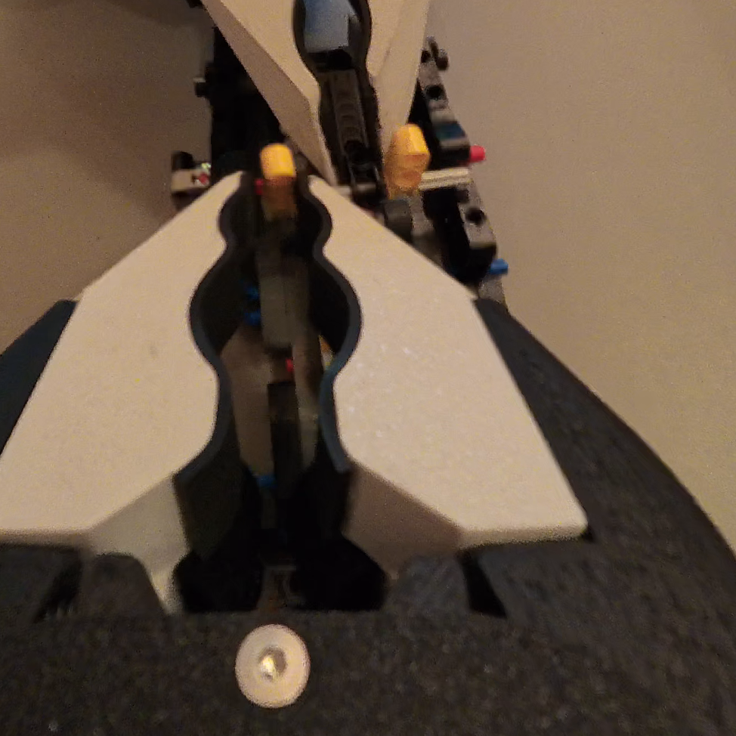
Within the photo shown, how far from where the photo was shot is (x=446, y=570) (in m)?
0.07

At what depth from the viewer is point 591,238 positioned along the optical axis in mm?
203

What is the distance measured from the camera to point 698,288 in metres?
0.20

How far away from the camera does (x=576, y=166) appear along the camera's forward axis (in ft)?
0.69

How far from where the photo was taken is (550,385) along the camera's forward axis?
8.7 cm

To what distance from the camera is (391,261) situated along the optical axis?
4.11 inches

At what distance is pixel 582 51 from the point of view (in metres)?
0.22

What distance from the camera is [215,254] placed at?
100 mm
